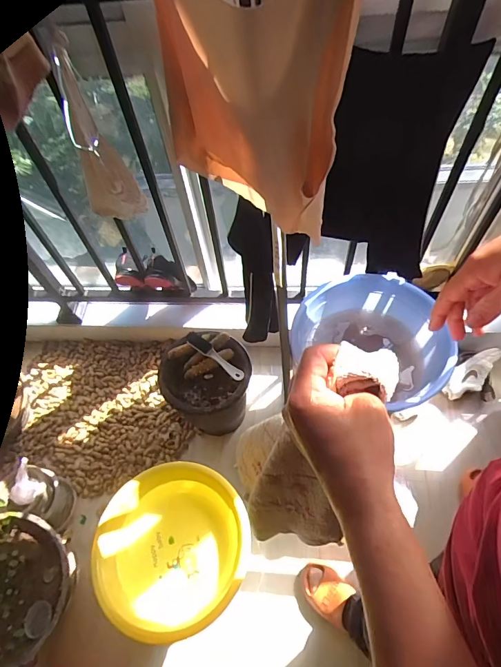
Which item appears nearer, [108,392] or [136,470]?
[136,470]

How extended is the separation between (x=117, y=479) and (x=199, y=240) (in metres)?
0.812

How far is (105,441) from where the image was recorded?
132.7 cm

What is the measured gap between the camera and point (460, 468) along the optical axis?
1.193 m

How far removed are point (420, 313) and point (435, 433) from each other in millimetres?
434

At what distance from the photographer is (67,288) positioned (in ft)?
4.617

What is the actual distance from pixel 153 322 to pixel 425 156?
1.045 metres

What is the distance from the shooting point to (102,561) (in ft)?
2.820

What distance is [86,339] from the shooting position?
5.087 ft

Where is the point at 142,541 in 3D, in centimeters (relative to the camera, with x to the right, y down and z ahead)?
(-26.3, 50.9, 94.4)

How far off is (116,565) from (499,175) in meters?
1.233

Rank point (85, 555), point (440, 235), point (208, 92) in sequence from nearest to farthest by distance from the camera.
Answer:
point (208, 92) → point (85, 555) → point (440, 235)

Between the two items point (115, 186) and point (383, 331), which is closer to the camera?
point (115, 186)

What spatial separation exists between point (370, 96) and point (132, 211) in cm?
60.2

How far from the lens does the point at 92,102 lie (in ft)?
3.008

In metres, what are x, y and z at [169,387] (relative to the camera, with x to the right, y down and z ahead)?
(-0.228, 0.153, 1.092)

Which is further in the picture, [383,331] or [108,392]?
[108,392]

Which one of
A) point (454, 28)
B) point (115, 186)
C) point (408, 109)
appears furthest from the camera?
point (115, 186)

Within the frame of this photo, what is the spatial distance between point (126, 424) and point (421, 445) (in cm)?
99.2

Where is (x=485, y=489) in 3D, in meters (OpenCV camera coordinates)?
(0.217, 0.145, 0.358)

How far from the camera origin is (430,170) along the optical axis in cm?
85.4

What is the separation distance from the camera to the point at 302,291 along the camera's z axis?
4.357 feet

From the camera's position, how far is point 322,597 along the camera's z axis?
1014 mm
